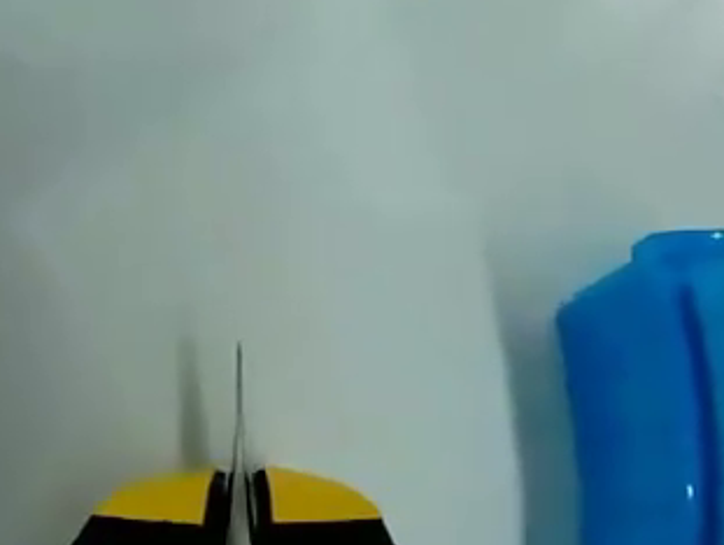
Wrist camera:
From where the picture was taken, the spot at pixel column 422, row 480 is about 5.5 in away.
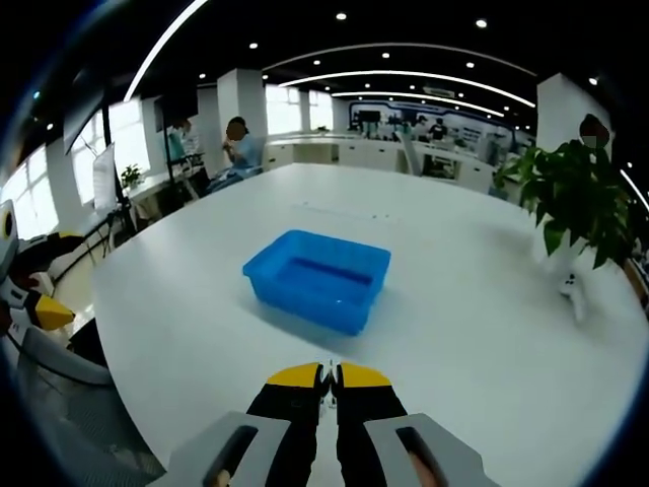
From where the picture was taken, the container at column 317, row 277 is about 12.7 in away.
